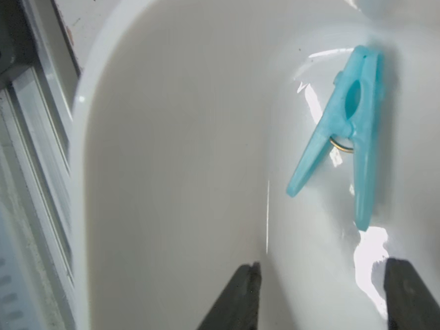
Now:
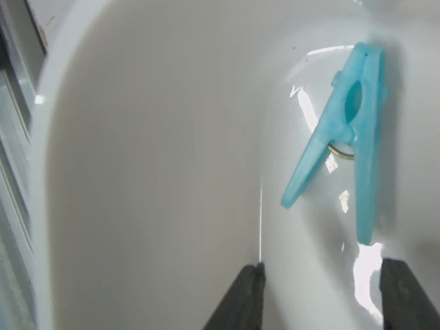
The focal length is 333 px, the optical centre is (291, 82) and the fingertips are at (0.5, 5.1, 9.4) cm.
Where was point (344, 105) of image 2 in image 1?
[344, 103]
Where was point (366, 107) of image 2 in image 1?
[364, 105]
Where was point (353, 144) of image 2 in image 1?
[353, 138]
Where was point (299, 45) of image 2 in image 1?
[304, 47]
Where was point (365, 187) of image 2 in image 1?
[363, 179]
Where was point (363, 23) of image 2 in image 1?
[362, 28]
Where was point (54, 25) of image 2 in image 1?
[82, 27]
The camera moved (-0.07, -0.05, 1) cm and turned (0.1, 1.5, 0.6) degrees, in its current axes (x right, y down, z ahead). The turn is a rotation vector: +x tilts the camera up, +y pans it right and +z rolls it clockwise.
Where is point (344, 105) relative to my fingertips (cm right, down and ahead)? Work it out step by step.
Match in image 1: (344, 103)
Lens distortion: small
Corrected for the turn = (344, 103) rotated by (-0.1, -1.5, -0.6) degrees = (335, 103)
Disparity in x = 335 - 344 = -9 px, too small to triangulate
Depth by eye ≈ 10.1 cm
Right of the camera = (x - centre x) × depth / focal length = (344 - 291) × 10.1 / 333 = 1.6 cm
Down from the camera = (y - centre y) × depth / focal length = (105 - 82) × 10.1 / 333 = 0.7 cm
Offset = (right, down, depth) - fingertips = (1.6, 0.7, 10.1) - (0.5, 5.1, 9.4) = (1.1, -4.4, 0.7) cm
Would the fingertips close on that exact spot? no
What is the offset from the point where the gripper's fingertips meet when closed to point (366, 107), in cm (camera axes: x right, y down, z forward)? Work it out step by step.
Match in image 1: (364, 105)
Lens distortion: small, but non-square pixels can throw off triangulation
Depth by eye ≈ 9.8 cm
Right of the camera = (x - centre x) × depth / focal length = (366 - 291) × 9.8 / 333 = 2.2 cm
Down from the camera = (y - centre y) × depth / focal length = (107 - 82) × 9.8 / 333 = 0.7 cm
Offset = (right, down, depth) - fingertips = (2.2, 0.7, 9.8) - (0.5, 5.1, 9.4) = (1.7, -4.4, 0.4) cm
Would the fingertips close on that exact spot? no
